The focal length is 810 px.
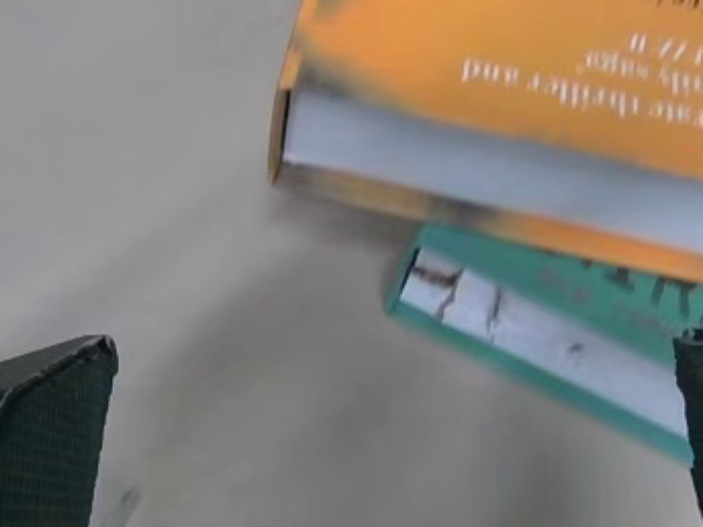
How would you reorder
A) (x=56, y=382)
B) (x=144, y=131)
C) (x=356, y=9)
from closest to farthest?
(x=56, y=382)
(x=356, y=9)
(x=144, y=131)

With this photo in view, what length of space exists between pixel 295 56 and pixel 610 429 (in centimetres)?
10.0

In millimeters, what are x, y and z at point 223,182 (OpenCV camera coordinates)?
(-30, -19, 186)

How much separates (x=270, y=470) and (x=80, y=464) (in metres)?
0.069

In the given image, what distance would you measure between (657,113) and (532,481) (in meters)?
0.074

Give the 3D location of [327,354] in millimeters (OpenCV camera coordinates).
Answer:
(-5, 19, 168)

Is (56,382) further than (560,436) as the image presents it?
No

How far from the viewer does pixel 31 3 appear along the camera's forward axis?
0.208 metres

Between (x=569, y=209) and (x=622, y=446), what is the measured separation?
54 millimetres

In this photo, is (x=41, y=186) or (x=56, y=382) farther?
(x=41, y=186)

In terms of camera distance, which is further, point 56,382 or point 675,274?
point 675,274

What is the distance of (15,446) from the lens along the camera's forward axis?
7.2cm

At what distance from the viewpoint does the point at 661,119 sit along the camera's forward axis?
142 millimetres

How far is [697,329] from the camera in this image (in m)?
0.103

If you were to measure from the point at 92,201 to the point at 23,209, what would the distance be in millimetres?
16

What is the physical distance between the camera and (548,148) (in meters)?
0.138

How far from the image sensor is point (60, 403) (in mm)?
84

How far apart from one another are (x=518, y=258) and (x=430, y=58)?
0.147 feet

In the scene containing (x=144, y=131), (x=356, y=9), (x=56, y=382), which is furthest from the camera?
(x=144, y=131)

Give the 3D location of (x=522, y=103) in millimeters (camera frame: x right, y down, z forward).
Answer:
(29, -28, 140)

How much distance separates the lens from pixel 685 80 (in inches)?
5.76

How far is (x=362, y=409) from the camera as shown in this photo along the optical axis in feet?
0.536

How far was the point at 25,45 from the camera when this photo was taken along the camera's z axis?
0.201 meters
